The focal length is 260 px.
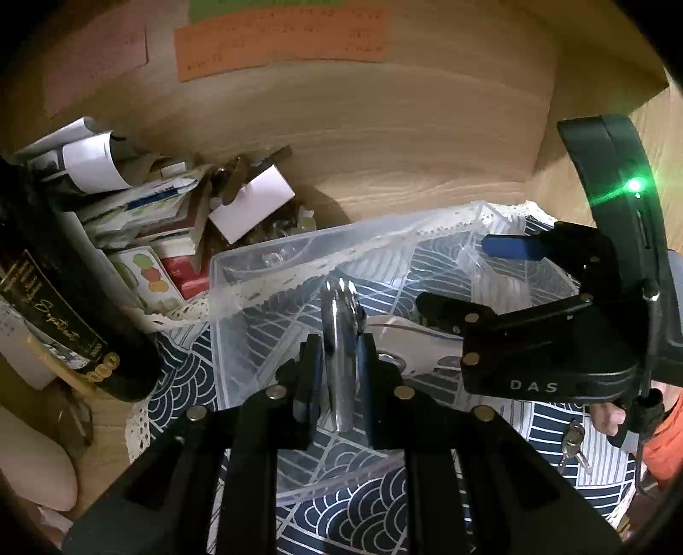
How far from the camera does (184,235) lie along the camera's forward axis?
0.552ft

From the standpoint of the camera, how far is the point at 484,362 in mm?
93

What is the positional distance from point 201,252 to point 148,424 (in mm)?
153

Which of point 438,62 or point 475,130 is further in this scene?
point 475,130

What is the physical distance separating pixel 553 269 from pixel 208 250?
0.981ft

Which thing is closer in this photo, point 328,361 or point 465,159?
point 328,361

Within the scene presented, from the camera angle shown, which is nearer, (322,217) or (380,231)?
(380,231)

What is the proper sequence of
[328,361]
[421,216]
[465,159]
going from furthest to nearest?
[465,159], [421,216], [328,361]

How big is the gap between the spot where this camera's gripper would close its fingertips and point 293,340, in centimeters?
8.7

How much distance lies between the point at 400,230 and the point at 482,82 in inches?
9.36

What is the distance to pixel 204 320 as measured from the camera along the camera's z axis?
20.1 centimetres

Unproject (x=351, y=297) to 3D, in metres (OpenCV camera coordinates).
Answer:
(0.005, 0.011, 0.146)

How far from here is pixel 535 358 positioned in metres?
0.079

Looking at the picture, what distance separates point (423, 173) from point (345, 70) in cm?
16.7

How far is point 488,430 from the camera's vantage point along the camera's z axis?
0.185 feet

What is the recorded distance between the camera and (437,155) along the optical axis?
298mm

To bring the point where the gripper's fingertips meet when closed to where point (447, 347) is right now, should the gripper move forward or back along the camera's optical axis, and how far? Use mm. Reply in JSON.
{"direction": "forward", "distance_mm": 34}

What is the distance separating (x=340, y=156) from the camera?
269 mm

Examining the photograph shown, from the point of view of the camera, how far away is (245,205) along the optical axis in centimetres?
20.1

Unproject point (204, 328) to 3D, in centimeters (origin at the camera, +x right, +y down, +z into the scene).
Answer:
(-11.6, 4.4, 20.0)

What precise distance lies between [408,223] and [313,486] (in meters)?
0.220

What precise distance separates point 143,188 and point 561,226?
30.8 cm

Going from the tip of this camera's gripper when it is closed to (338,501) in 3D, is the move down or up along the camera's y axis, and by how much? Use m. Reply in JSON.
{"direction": "down", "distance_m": 0.105}

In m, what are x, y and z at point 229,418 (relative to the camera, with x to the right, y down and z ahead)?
(-0.036, 0.046, 0.070)

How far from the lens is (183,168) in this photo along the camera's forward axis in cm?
18.0

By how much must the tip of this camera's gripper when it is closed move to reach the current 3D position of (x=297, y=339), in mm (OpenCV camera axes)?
(-35, 16, 77)

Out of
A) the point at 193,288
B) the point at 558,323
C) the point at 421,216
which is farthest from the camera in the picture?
the point at 421,216
